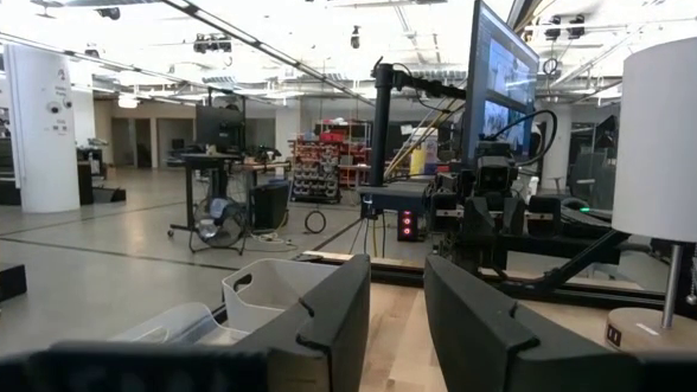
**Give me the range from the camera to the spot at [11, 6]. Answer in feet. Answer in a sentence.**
The camera is separated from the spot at [11, 6] by 14.8 feet.

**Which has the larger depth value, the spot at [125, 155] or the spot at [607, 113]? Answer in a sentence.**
Given the spot at [125, 155] and the spot at [607, 113], the farther one from the lens is the spot at [125, 155].

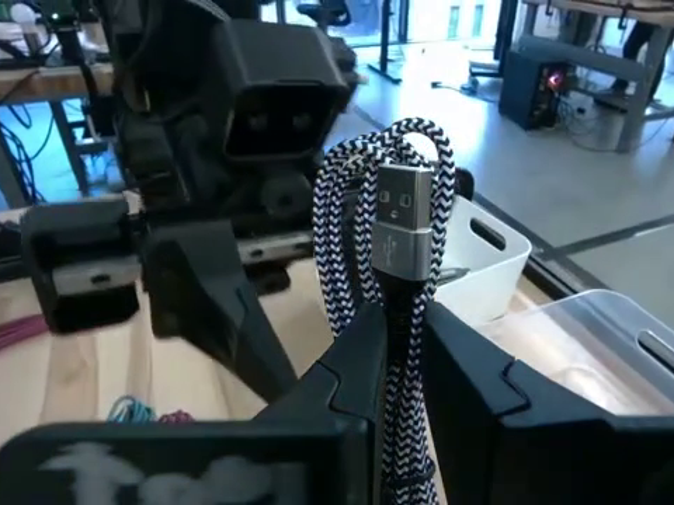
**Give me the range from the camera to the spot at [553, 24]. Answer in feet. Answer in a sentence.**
The camera is separated from the spot at [553, 24] by 11.4 feet.

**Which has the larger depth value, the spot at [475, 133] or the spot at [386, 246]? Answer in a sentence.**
Given the spot at [475, 133] and the spot at [386, 246], the farther one from the lens is the spot at [475, 133].

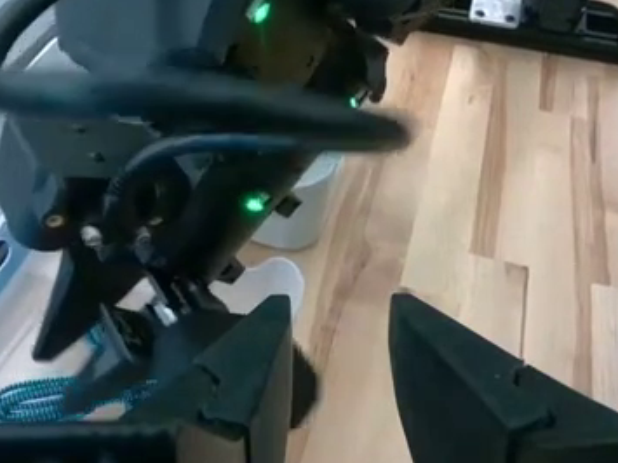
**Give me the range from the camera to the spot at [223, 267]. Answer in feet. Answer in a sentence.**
The camera is separated from the spot at [223, 267] by 0.8 feet.

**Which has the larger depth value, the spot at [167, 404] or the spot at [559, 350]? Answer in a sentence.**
Given the spot at [167, 404] and the spot at [559, 350], the farther one from the lens is the spot at [559, 350].

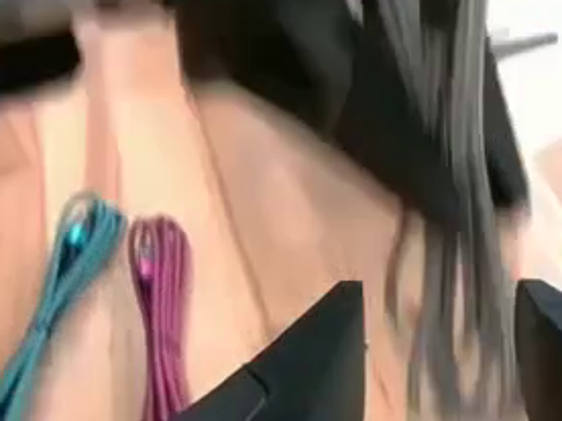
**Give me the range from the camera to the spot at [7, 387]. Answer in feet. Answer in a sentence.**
The camera is separated from the spot at [7, 387] by 1.0 feet.

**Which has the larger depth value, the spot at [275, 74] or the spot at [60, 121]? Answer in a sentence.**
Given the spot at [275, 74] and the spot at [60, 121], the farther one from the lens is the spot at [60, 121].

